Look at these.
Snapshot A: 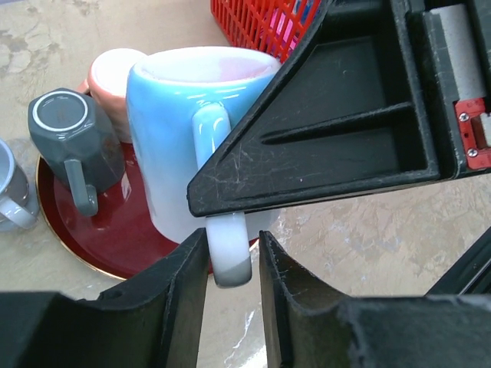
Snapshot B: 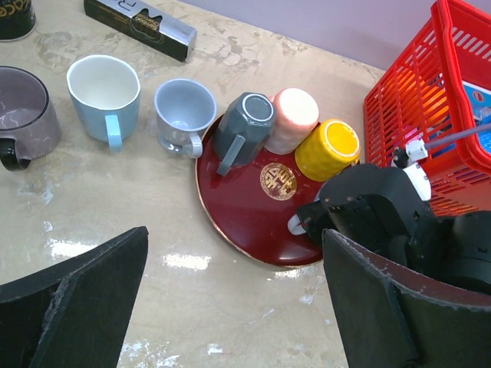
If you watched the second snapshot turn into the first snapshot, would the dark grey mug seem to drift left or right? left
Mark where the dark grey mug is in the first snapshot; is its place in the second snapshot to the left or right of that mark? right
